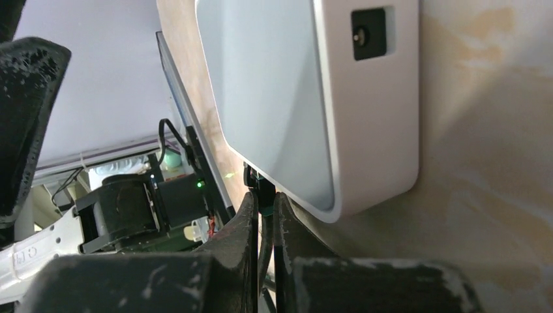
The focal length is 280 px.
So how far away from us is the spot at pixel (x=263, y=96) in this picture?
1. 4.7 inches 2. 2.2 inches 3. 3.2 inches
3. 3.2 inches
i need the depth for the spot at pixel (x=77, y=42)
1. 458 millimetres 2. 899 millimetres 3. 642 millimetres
1. 458 millimetres
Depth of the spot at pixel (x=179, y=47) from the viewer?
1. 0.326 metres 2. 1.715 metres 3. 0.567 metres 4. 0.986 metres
1. 0.326 metres
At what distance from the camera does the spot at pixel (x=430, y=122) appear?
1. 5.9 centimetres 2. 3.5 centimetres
1. 5.9 centimetres
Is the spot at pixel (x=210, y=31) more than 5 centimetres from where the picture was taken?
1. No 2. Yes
2. Yes
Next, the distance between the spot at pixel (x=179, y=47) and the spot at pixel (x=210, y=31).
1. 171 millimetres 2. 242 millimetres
2. 242 millimetres
